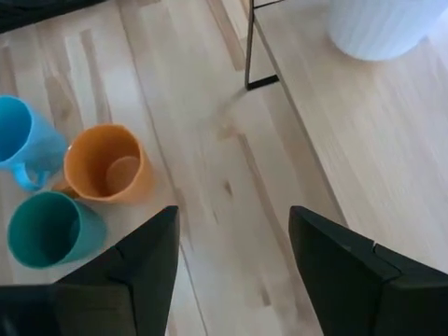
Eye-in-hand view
Q: Which direction, left or right, do you sweep the orange ceramic mug @ 107,169 to get it farther from the gripper, as the camera sees it?
A: left
Q: To make the blue mug @ 10,140's bounding box enclose the orange ceramic mug @ 107,169 as well, do you extend it on the right or left side?
A: right
Q: Is the blue mug @ 10,140 less or more of a hazard to an arm working on the right side of the view than to one on the left?
A: less
